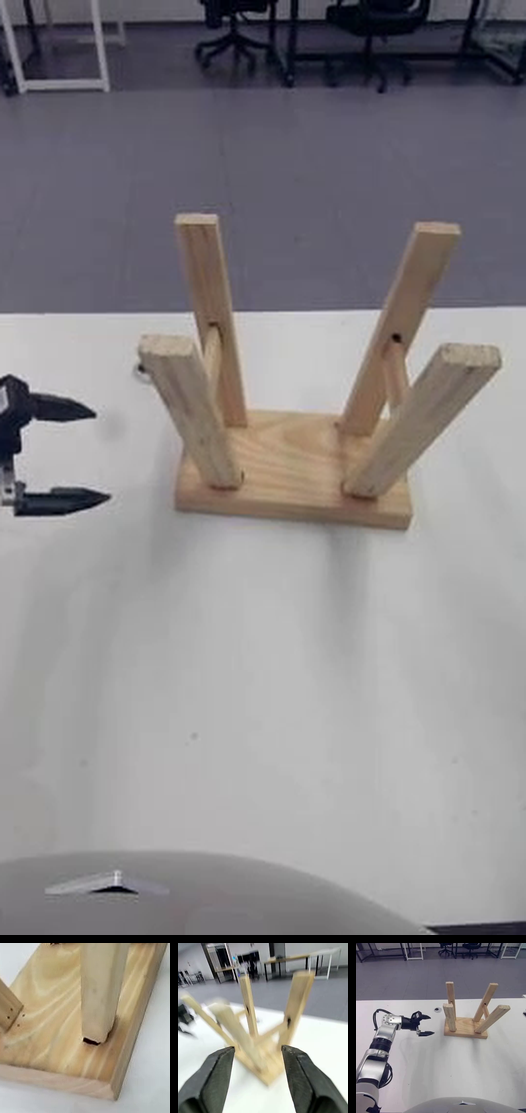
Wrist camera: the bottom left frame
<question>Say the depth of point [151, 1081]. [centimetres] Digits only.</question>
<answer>19.2</answer>
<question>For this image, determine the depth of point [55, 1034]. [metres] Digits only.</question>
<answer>0.211</answer>
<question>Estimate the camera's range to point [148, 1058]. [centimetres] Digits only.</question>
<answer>20.7</answer>
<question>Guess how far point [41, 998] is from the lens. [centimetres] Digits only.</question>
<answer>24.8</answer>
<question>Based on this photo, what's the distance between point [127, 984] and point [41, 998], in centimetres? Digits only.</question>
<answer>7.7</answer>
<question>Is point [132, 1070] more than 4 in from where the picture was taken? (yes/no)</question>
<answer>yes</answer>
